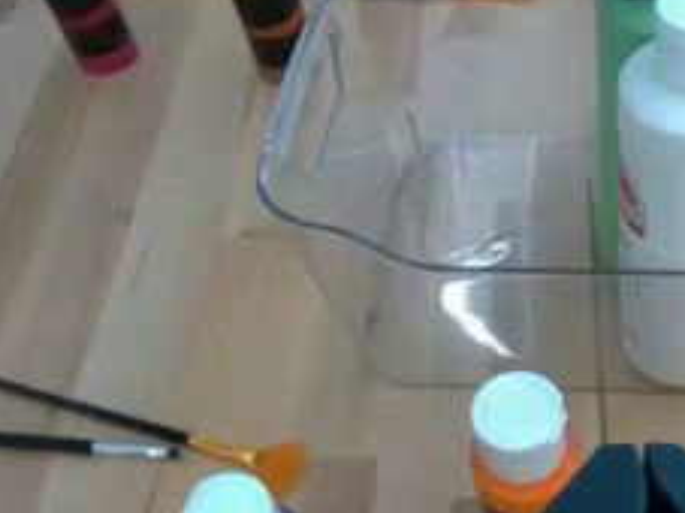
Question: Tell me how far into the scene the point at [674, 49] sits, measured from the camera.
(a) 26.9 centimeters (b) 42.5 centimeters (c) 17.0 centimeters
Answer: (a)

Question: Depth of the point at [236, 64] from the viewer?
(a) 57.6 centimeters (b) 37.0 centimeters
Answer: (a)

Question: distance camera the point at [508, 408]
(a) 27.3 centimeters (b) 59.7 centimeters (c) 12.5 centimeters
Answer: (a)

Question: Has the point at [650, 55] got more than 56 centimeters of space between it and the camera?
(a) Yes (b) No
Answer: (b)

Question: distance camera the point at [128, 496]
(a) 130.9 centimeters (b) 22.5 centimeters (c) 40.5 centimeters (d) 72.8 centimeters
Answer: (c)

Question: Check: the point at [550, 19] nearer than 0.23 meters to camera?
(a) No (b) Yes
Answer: (a)

